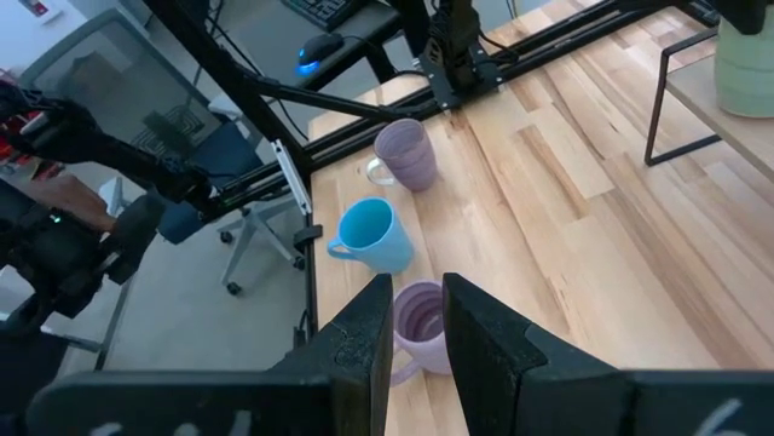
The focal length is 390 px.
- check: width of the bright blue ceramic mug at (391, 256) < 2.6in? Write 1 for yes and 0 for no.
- 0
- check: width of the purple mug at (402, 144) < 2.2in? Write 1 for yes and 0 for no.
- 0
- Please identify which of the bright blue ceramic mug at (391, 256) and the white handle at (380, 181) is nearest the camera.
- The bright blue ceramic mug
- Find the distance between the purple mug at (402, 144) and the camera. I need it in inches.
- 25.0in
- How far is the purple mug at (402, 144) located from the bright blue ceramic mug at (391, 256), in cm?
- 18.9cm
